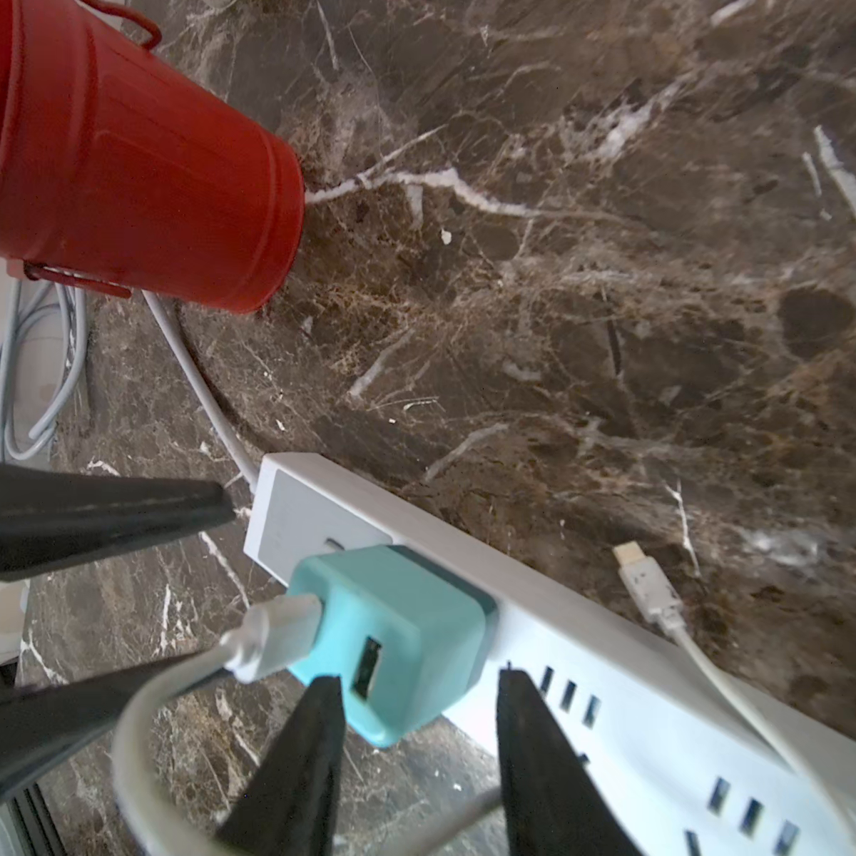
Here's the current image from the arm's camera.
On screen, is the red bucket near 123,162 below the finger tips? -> No.
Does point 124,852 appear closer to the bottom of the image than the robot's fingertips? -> Yes.
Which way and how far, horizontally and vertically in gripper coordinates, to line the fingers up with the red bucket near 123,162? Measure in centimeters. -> left 11.1, up 9.0
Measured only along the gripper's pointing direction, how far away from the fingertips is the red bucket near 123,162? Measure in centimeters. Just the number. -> 13.4
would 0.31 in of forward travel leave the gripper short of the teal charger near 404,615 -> Yes.
